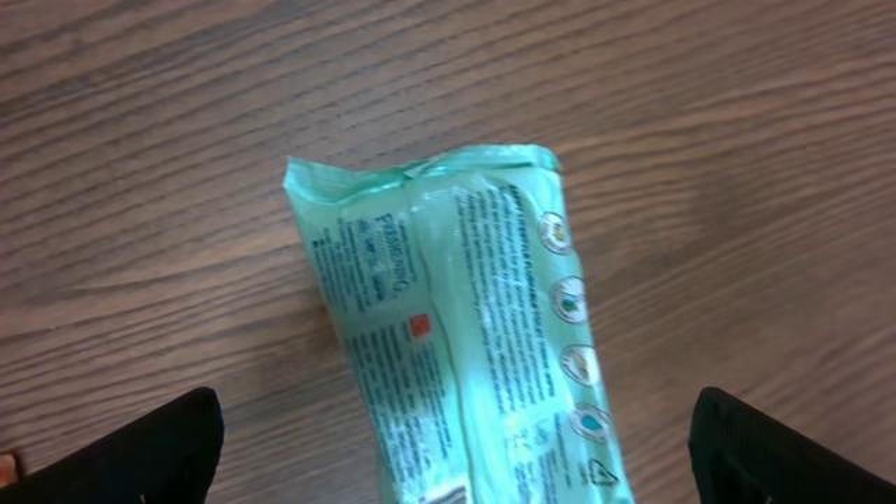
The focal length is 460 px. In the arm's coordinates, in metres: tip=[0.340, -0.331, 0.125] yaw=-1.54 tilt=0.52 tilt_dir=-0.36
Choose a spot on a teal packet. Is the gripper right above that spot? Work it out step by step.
Teal packet: pixel (437, 238)
Going straight down, the gripper lands at: (427, 385)
Error right in the picture ≈ 0.001 m
Error up in the picture ≈ 0.038 m
Picture right, in the arm's axes = (cos(yaw), sin(yaw)) = (cos(-1.54), sin(-1.54)) = (0.031, -1.000)
Picture up, in the arm's axes = (-sin(yaw), cos(yaw)) = (1.000, 0.031)
Move = error right × picture right + error up × picture up = 0.001 × (0.031, -1.000) + 0.038 × (1.000, 0.031) = (0.038, 0.000) m
New position = tip + move = (0.340, -0.331) + (0.038, 0.000) = (0.378, -0.331) m
Length of the move = √(0.038² + 0.000²) = 0.038 m
Lined up (within 0.02 m)? 0.038 ≥ 0.02, so no
